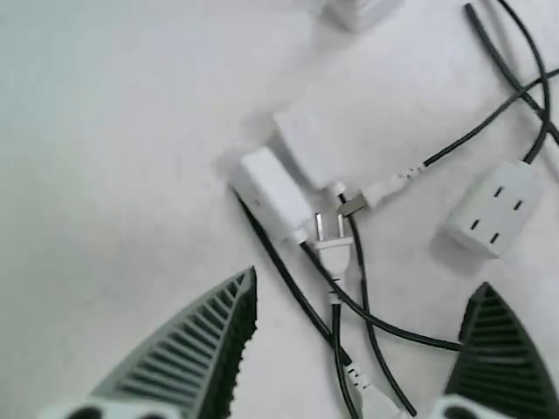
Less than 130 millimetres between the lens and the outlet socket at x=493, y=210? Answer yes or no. No
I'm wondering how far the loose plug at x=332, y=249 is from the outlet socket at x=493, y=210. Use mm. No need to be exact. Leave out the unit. 83
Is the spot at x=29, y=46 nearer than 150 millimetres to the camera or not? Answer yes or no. No
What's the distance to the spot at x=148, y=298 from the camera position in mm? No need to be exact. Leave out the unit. 220
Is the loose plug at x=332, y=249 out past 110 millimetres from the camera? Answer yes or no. Yes
